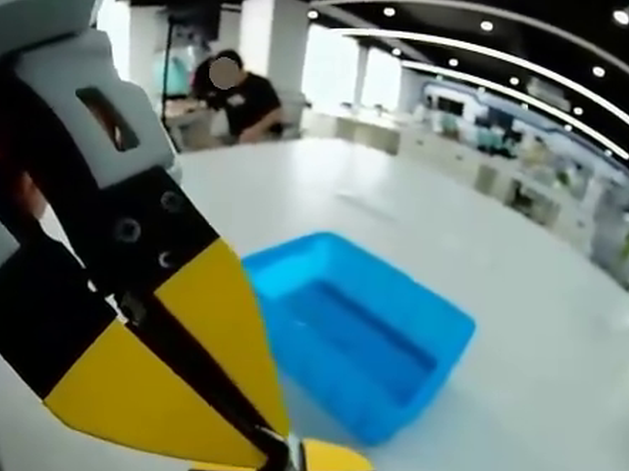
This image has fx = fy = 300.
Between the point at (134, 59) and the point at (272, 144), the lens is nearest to the point at (272, 144).
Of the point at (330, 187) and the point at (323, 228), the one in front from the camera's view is the point at (323, 228).
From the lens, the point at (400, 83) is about 5091 mm away.
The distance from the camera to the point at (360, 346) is 242 mm.
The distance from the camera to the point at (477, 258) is 448 mm.
